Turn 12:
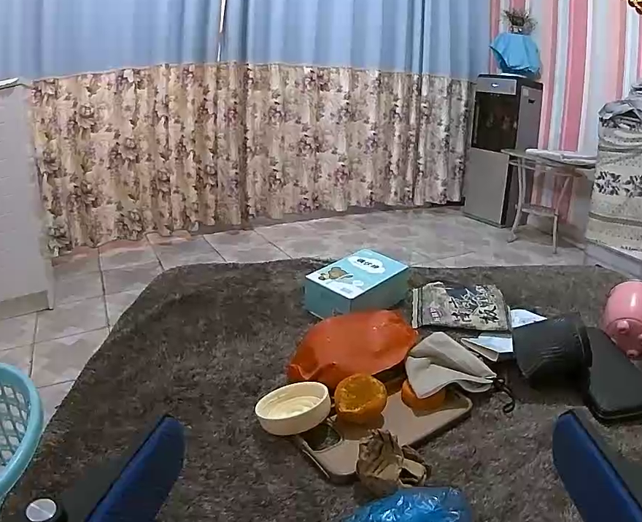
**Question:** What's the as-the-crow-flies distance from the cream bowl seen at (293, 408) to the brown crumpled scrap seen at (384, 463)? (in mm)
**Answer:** 96 millimeters.

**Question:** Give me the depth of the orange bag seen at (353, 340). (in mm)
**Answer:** 401 millimeters.

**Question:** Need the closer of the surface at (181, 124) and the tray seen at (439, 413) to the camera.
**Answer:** The tray seen at (439, 413).

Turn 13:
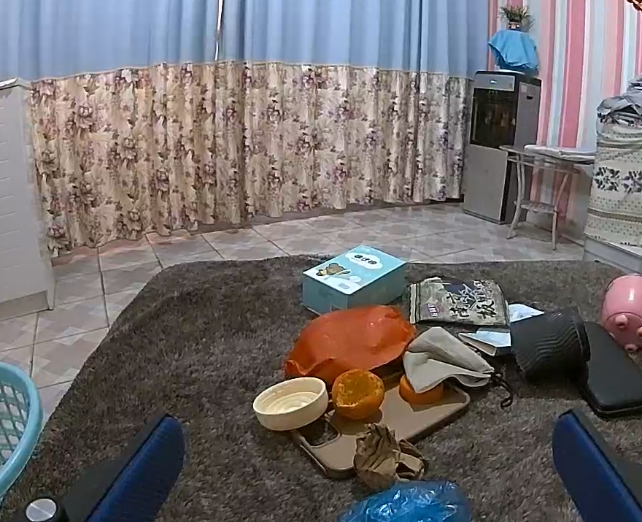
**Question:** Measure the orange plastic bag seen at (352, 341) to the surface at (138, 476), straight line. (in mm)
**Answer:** 324 millimeters.

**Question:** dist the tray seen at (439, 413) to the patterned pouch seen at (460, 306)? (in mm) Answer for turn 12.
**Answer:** 187 millimeters.

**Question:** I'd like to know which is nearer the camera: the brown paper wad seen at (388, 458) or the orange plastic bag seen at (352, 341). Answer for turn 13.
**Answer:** The brown paper wad.

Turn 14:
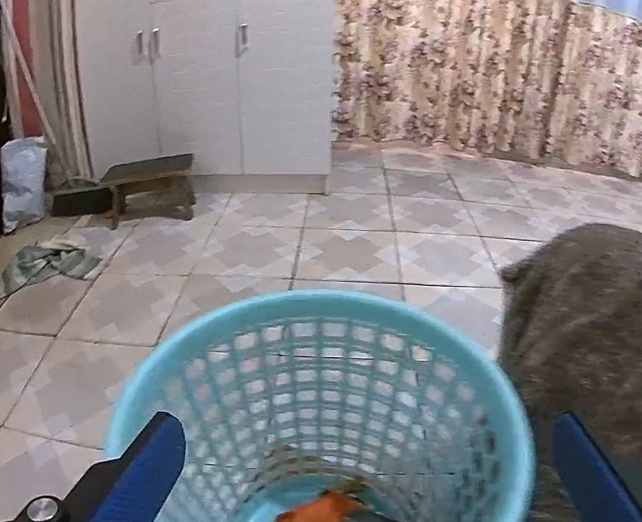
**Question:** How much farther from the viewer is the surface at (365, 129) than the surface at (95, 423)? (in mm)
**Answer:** 1391 millimeters.

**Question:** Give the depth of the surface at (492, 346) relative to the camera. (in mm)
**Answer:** 1023 millimeters.

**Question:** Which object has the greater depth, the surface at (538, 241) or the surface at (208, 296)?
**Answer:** The surface at (538, 241).

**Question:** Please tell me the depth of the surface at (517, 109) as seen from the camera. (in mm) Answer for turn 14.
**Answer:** 2054 millimeters.

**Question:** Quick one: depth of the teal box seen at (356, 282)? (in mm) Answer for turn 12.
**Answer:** 505 millimeters.

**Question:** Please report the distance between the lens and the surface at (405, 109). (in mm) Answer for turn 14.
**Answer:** 2136 millimeters.

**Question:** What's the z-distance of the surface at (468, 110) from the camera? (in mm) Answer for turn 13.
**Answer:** 2998 millimeters.

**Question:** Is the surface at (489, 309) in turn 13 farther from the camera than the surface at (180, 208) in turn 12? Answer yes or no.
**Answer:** No.

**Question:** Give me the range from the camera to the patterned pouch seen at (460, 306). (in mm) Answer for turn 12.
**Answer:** 518 millimeters.

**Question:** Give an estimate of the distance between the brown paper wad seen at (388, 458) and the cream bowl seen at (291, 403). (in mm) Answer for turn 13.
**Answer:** 102 millimeters.

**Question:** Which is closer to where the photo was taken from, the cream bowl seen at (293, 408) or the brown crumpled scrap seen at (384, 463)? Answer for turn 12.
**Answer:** The brown crumpled scrap.

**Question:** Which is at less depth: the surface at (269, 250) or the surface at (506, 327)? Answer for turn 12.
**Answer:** The surface at (506, 327).

